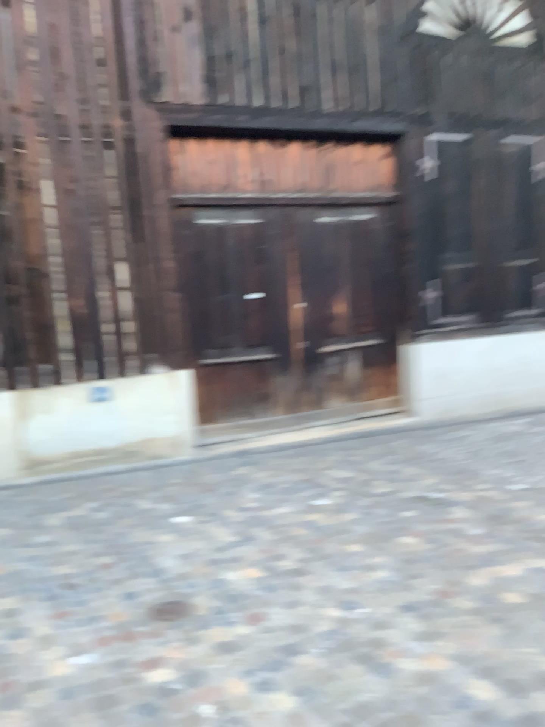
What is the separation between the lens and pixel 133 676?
2.30 meters

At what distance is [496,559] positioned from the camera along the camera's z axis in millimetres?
3090

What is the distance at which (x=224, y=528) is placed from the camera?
3689mm

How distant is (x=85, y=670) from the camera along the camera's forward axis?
2.35 metres

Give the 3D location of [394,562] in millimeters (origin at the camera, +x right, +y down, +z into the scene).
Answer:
(628, 1052, 3113)

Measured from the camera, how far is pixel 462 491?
413 centimetres

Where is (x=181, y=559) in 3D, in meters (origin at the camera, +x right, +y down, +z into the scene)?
(-0.48, 1.09, 3.28)

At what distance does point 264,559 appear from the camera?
3229 millimetres

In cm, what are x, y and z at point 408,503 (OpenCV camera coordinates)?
(89, 95, 397)

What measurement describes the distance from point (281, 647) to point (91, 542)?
156cm

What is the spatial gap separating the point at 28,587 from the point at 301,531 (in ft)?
4.89

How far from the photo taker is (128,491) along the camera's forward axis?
14.7 feet

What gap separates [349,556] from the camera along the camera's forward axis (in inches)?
126

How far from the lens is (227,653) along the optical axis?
2422 millimetres

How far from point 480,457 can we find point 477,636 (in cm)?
266
